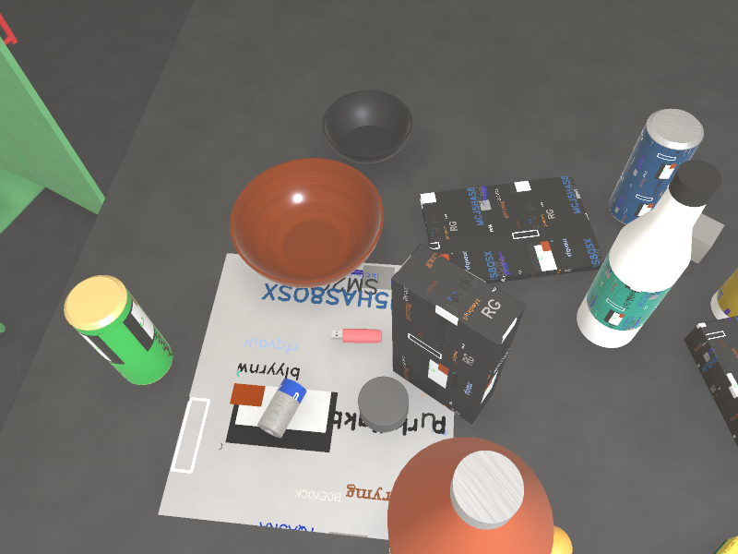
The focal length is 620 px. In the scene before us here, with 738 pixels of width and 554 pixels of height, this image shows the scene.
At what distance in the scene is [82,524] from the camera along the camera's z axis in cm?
56.1

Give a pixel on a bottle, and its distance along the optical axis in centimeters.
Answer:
(469,502), 26.1 centimeters

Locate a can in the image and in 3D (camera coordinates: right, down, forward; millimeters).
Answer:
[655, 162], at (281, -113, 611)

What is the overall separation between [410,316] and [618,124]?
0.46 metres

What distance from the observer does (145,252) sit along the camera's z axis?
2.328 feet

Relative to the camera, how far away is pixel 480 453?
0.890 feet

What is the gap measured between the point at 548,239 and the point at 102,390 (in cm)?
49.4

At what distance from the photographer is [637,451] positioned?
1.884 feet

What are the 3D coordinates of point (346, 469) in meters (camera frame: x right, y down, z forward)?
(-0.021, 0.178, 0.576)

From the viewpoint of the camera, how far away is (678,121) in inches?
23.65

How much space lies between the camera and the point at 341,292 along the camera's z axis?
673mm

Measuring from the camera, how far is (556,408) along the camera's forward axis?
23.55 inches

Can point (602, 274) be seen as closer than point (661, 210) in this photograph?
No

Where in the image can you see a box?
(450, 331)

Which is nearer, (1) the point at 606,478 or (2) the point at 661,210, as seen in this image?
(2) the point at 661,210

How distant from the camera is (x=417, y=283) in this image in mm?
463

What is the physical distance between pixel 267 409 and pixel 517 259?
0.31 m

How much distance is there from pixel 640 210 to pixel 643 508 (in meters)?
0.31

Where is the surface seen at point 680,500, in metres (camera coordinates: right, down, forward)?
(0.276, 0.198, 0.551)

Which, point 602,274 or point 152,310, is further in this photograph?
point 152,310
